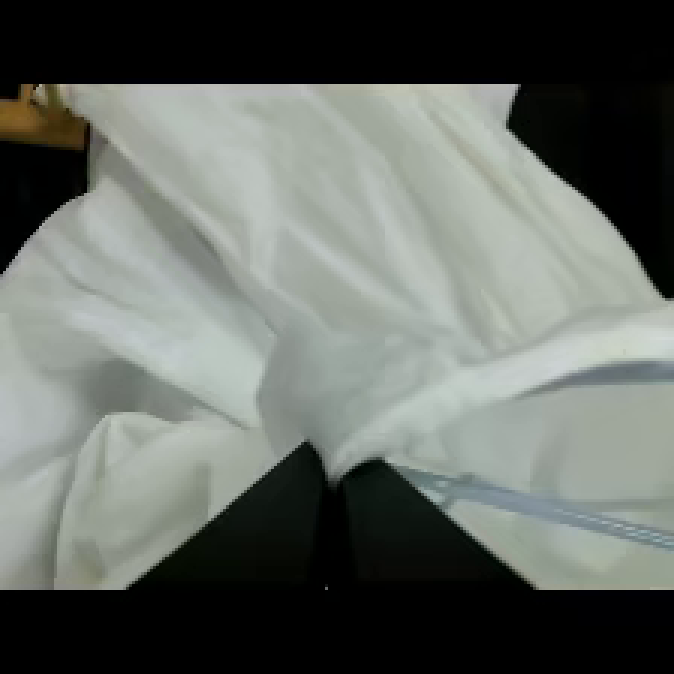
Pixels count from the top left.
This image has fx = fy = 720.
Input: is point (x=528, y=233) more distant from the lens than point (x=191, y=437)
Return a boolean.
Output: True
